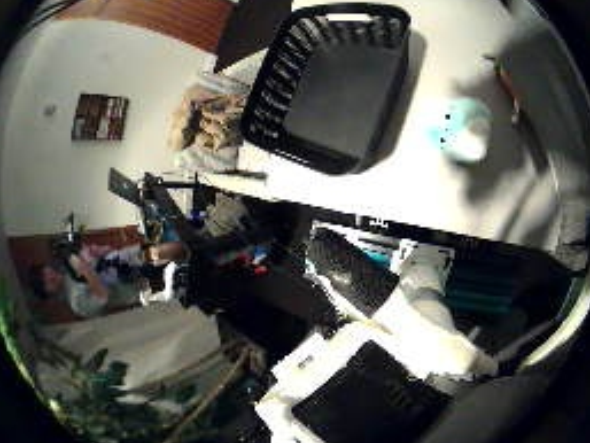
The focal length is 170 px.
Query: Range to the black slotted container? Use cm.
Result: 34.6
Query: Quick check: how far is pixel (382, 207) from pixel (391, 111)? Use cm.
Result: 19.7
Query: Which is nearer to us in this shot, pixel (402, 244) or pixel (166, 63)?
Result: pixel (402, 244)
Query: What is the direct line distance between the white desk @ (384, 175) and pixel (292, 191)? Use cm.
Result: 23.2
